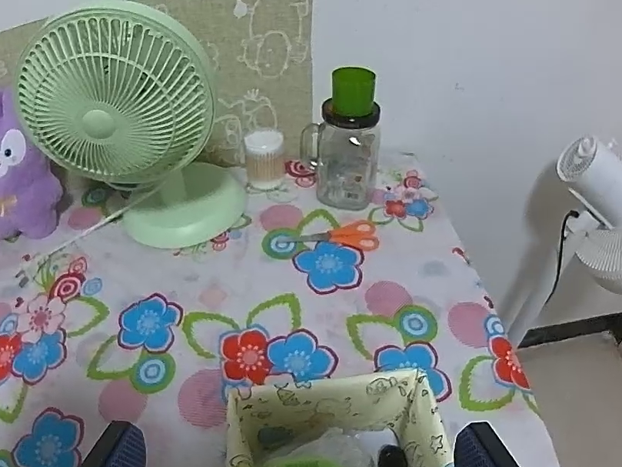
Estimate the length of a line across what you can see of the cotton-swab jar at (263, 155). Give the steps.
Physical size ~ 8.7 cm
Endpoints: (263, 129), (265, 190)
Size in the image = sqrt((265 - 263)**2 + (190 - 129)**2) = 61 px
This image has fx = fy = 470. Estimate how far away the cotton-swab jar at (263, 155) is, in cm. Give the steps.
Distance from the camera = focal length * physical size / size in the image = 470 * 8.7 / 61 = 67.0 cm
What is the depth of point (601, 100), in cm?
68.4
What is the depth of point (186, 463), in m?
0.41
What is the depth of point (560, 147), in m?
0.76
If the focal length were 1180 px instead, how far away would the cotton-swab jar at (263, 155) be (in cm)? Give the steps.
Distance from the camera = focal length * physical size / size in the image = 1180 * 8.7 / 61 = 168.3 cm
